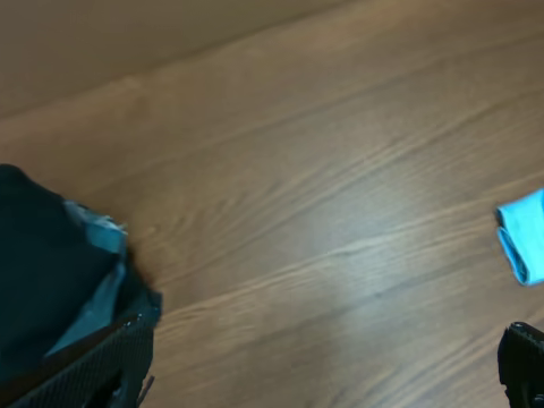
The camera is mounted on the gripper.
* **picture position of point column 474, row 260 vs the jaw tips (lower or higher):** Higher.
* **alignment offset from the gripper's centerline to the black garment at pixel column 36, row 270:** Left 0.25 m, down 0.12 m.
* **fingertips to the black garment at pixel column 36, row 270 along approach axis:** 0.19 m.
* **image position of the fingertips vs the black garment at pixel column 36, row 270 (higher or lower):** Lower.
